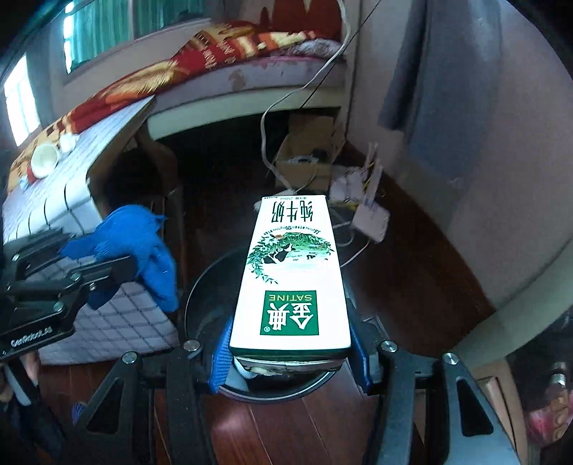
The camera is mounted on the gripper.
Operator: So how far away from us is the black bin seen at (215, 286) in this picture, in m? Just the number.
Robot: 0.347
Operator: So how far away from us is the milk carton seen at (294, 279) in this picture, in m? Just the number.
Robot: 0.111
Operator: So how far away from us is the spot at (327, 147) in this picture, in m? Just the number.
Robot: 0.880
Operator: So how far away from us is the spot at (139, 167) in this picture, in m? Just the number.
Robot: 0.650
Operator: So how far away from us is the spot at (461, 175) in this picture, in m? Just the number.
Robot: 0.318
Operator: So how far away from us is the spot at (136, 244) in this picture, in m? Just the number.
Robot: 0.121
